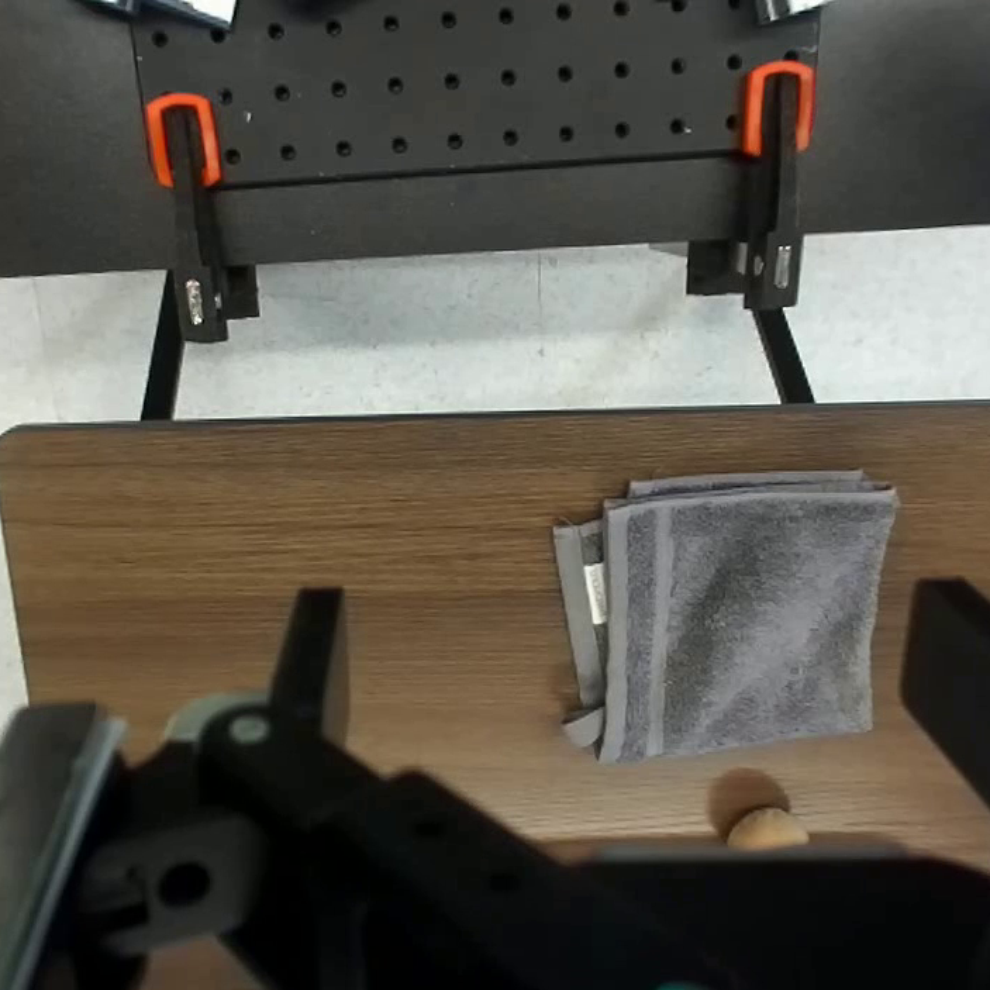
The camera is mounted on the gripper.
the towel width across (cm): 18
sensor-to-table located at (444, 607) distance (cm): 63
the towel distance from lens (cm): 60
